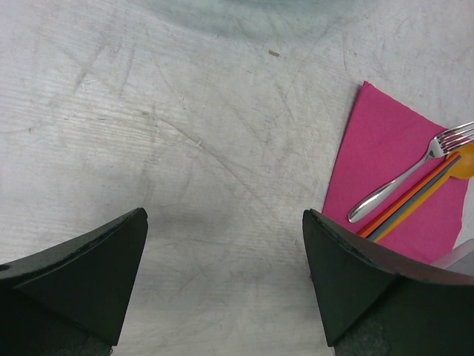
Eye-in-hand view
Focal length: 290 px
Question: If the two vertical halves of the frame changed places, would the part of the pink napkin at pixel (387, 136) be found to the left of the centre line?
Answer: yes

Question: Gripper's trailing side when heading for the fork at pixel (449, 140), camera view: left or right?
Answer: left

